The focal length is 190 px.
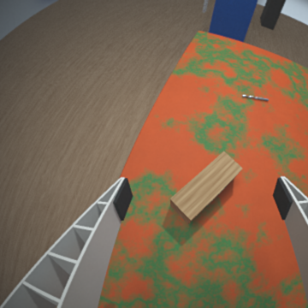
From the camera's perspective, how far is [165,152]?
12.32 inches

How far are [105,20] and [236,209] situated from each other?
2863 millimetres

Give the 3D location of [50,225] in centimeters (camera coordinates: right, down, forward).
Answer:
(-62.9, 40.2, 95.1)

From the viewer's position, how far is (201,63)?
42.7 centimetres

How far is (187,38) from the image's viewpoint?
176.4cm

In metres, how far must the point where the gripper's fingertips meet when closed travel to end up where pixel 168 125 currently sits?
0.229

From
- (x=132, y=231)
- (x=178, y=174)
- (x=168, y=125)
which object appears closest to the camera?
(x=132, y=231)

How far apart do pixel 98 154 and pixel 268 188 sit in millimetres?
1030

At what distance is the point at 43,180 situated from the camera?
1.086 meters

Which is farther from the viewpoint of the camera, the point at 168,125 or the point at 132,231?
the point at 168,125

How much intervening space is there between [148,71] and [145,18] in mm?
1278

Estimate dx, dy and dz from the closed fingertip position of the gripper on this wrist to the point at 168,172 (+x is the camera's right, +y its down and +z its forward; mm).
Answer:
(-9, 5, 173)

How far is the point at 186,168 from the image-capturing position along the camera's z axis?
0.297m

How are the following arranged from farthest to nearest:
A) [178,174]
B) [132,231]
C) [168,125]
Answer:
[168,125], [178,174], [132,231]

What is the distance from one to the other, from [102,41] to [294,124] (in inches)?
83.59

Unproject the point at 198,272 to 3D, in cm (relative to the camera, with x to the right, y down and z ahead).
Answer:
(5.3, 16.6, 22.1)

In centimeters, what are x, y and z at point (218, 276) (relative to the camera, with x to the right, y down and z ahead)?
(8.1, 17.5, 21.4)

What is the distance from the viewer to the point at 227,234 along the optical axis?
0.796 feet

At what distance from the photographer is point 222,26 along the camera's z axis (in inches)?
47.18

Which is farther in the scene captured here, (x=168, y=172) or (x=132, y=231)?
(x=168, y=172)

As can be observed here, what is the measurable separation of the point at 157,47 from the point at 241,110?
165.5 cm

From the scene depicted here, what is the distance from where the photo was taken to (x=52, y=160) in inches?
45.16

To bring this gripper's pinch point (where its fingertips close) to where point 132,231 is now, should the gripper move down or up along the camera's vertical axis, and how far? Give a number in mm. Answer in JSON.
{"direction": "down", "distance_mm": 87}

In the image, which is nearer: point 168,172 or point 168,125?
point 168,172

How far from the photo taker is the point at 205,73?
40.7 centimetres

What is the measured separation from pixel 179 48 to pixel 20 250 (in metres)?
2.105
